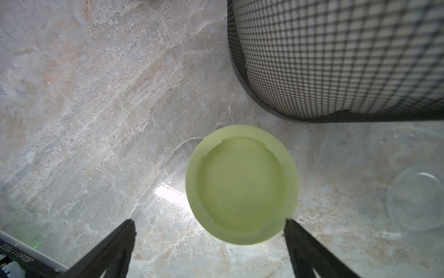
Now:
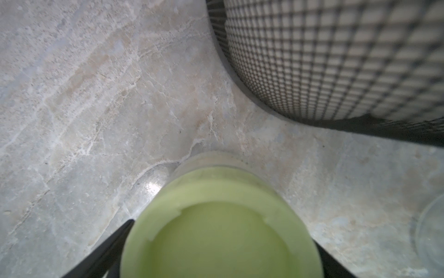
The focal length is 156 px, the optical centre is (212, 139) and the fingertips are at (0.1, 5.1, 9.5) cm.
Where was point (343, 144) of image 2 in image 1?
[326, 129]
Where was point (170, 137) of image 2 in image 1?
[200, 121]
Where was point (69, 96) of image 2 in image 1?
[134, 91]
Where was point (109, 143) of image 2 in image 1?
[158, 123]
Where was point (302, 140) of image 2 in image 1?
[295, 125]
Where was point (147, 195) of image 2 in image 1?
[181, 162]
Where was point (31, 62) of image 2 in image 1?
[112, 68]
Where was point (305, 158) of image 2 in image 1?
[297, 139]
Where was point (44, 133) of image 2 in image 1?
[114, 115]
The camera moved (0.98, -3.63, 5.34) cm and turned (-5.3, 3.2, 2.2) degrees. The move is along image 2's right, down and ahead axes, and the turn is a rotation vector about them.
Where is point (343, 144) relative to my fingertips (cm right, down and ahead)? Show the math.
Match in image 1: (326, 129)
Lens distortion: small
Without the rotation = (326, 129) rotated by (5.3, -3.2, -2.2) degrees = (314, 111)
Disparity in y = 111 − 144 = -33 px
Pixels from centre = 111 − 139 = -28 px
Depth = (focal length × move down − pixels from centre × move ahead) ÷ disparity = (156 × (-3.63) − (-28) × 5.34) ÷ (-33) = (-566.28 − (-149.52)) ÷ (-33) = -416.76 ÷ (-33) = 12.6 cm
Right of the camera = (x − centre x) × depth ÷ focal length = (343 − 212) × 12.6 ÷ 156 = 10.6 cm
Down from the camera = (y − centre y) × depth ÷ focal length = (144 − 139) × 12.6 ÷ 156 = 0.4 cm
From the fingertips = (right, down, depth) − fingertips = (10.6, 0.4, 12.6) − (0.1, 5.1, 9.5) = (10.5, -4.7, 3.1) cm
Between the fingers? no
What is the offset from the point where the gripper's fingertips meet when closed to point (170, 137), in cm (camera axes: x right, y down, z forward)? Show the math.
Match in image 1: (200, 121)
Lens distortion: small
Without the rotation = (200, 121) rotated by (5.3, -3.2, -2.2) degrees = (190, 107)
Disparity in y = 107 − 137 = -30 px
Pixels from centre = 107 − 139 = -32 px
Depth = (focal length × move down − pixels from centre × move ahead) ÷ disparity = (156 × (-3.63) − (-32) × 5.34) ÷ (-30) = (-566.28 − (-170.88)) ÷ (-30) = -395.4 ÷ (-30) = 13.2 cm
Right of the camera = (x − centre x) × depth ÷ focal length = (170 − 212) × 13.2 ÷ 156 = -3.6 cm
Down from the camera = (y − centre y) × depth ÷ focal length = (137 − 139) × 13.2 ÷ 156 = -0.2 cm
From the fingertips = (right, down, depth) − fingertips = (-3.6, -0.2, 13.2) − (0.1, 5.1, 9.5) = (-3.7, -5.3, 3.7) cm
Between the fingers? no
